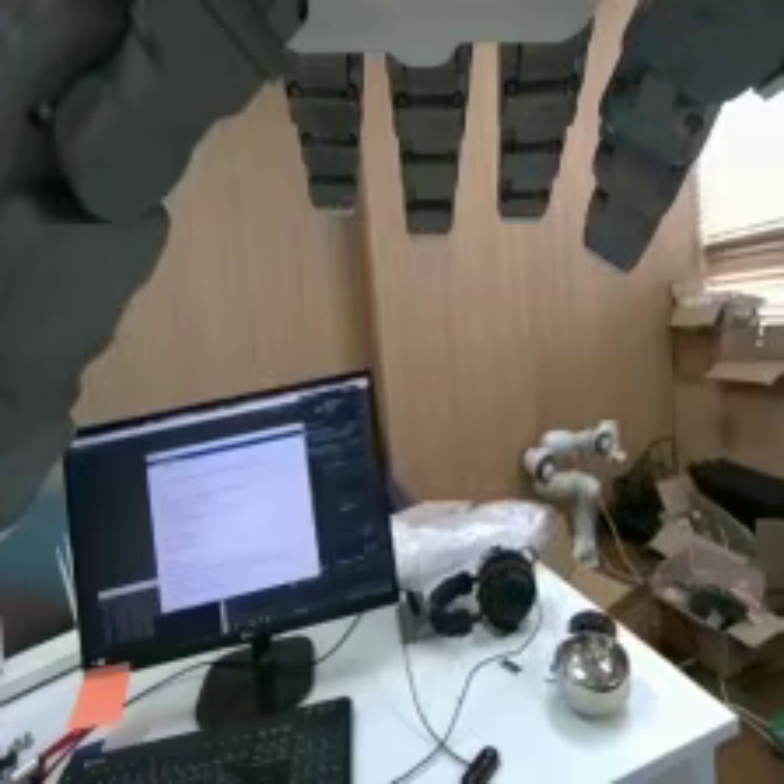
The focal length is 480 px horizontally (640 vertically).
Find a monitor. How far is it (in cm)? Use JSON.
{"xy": [257, 519], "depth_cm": 84.9}
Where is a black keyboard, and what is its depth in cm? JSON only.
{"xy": [313, 743], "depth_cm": 70.7}
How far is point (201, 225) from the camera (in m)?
2.40
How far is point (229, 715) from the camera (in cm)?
79.3
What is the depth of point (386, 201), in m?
2.45
